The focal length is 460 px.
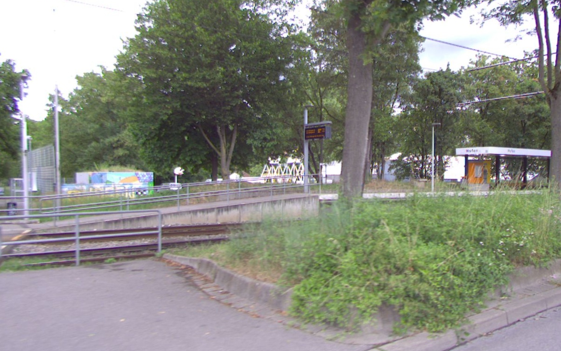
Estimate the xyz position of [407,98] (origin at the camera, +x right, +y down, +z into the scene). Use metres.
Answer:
(9.24, -5.33, 32.94)

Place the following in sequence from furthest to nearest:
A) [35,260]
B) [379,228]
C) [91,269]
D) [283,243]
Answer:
[35,260] > [91,269] > [283,243] > [379,228]

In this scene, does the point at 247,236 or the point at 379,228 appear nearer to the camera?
the point at 379,228

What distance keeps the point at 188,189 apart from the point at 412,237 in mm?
17368

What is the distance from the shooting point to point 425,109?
32320 millimetres

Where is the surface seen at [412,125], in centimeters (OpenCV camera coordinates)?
(1027, -372, 3517)

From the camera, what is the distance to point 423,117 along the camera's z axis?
36023 mm

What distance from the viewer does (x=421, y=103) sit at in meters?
34.6

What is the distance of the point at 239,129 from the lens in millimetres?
25698

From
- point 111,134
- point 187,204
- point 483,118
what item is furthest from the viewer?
point 111,134

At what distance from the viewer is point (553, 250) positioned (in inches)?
263

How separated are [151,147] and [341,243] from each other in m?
19.9

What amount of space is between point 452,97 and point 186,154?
1844cm

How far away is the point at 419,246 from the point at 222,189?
16.1 m

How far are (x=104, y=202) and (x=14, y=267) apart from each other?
36.5ft

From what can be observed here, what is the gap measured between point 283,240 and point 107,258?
5.74 metres

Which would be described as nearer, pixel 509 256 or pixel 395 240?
pixel 395 240

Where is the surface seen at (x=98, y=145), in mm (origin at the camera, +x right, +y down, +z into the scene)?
(-19125, -3048, 51505)

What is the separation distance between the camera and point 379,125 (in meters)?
26.4

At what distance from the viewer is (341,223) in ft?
18.4

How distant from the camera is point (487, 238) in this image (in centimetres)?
607

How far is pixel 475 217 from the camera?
6.50 metres

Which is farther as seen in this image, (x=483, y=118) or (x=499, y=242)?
(x=483, y=118)
